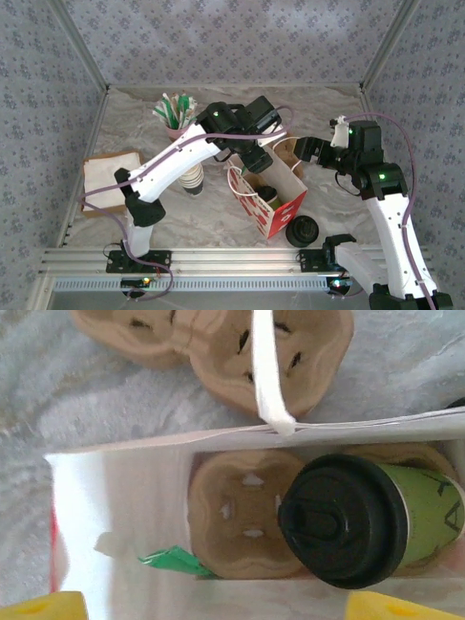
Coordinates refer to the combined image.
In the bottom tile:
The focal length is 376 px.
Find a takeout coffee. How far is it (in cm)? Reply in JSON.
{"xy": [348, 522], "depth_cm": 22.7}
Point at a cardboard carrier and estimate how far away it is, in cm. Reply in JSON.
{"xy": [234, 517], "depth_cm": 35.7}
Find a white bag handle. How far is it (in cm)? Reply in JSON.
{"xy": [268, 337], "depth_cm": 7.0}
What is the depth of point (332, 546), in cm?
23.6
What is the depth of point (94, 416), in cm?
37.4
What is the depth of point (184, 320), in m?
0.276
